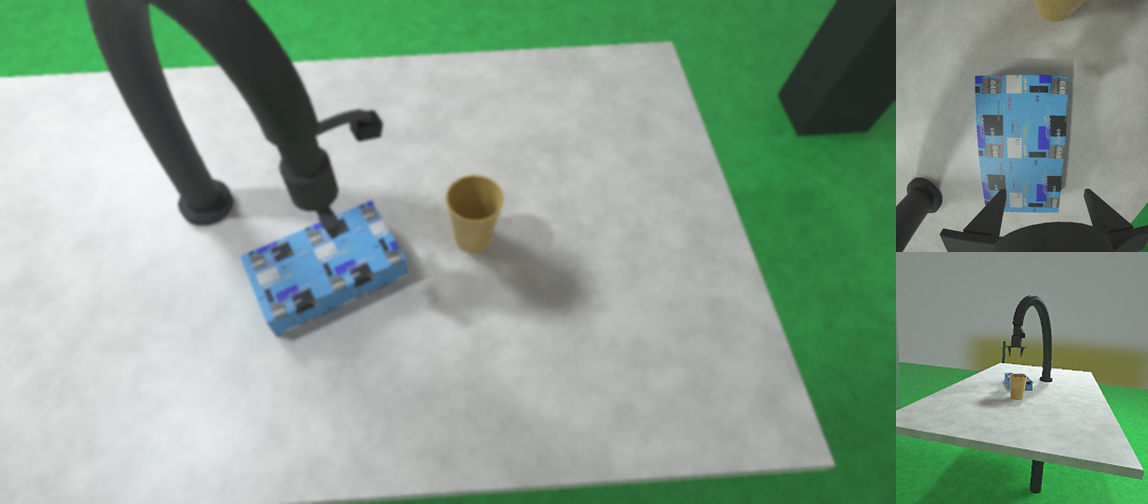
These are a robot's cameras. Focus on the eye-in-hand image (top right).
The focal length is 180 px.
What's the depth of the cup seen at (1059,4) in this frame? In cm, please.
About 16.9 cm
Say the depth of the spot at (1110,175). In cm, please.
About 31.4 cm
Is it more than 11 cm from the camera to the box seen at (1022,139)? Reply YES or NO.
YES
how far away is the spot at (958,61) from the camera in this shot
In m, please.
About 0.280 m
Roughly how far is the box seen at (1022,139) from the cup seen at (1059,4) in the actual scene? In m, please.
About 0.185 m
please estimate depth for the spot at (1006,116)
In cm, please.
About 24.4 cm
